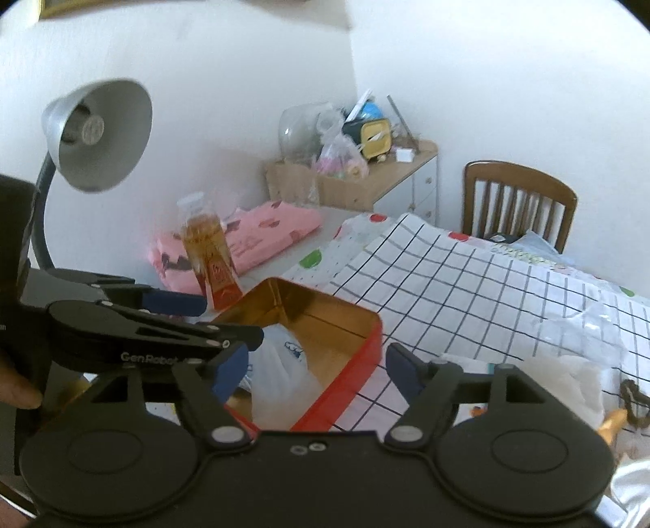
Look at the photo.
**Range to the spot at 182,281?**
53.1 centimeters

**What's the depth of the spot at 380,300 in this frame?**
45.3 centimeters

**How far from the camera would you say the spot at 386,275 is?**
49.7 centimeters

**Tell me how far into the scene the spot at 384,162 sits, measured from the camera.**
96.9 centimeters

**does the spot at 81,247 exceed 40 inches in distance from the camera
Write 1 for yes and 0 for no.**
0

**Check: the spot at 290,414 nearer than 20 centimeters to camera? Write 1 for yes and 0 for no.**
0

